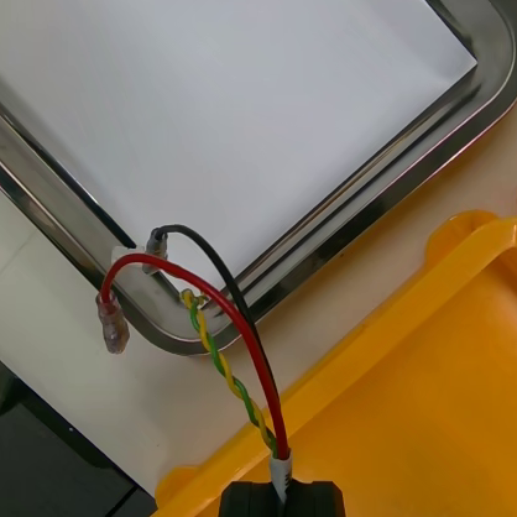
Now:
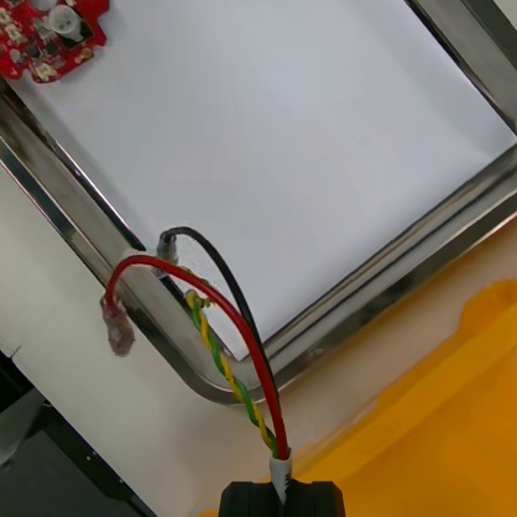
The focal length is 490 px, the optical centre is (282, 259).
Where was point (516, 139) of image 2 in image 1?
[475, 61]
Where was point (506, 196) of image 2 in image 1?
[465, 120]
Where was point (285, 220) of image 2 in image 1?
[237, 160]
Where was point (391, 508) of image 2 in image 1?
[361, 451]
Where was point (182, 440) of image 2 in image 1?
[146, 396]
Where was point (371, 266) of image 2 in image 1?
[330, 204]
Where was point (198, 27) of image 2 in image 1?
out of view
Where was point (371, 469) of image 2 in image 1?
[340, 413]
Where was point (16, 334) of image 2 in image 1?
out of view
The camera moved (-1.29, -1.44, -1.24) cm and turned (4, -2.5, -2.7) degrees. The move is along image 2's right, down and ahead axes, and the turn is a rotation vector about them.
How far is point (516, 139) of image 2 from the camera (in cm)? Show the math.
Same point in image 1: (475, 61)
Lens distortion: small
Without the rotation = (475, 61) rotated by (-4, 2.5, 2.7) degrees = (503, 106)
Shift in y = 106 - 139 = -33 px
Pixels from centre = 106 - 259 = -153 px
Depth = (focal length * move down - pixels from centre * move ahead) / shift = (490 * (-1.44) - (-153) * (-1.24)) / (-33) = (-705.6 - 189.72) / (-33) = -895.32 / (-33) = 27.1 cm
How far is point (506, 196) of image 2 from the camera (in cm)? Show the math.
Same point in image 1: (465, 120)
Lens distortion: small
Without the rotation = (465, 120) rotated by (-4, 2.5, 2.7) degrees = (492, 163)
Shift in y = 163 - 196 = -33 px
Pixels from centre = 163 - 259 = -96 px
Depth = (focal length * move down - pixels from centre * move ahead) / shift = (490 * (-1.44) - (-96) * (-1.24)) / (-33) = (-705.6 - 119.04) / (-33) = -824.64 / (-33) = 25.0 cm
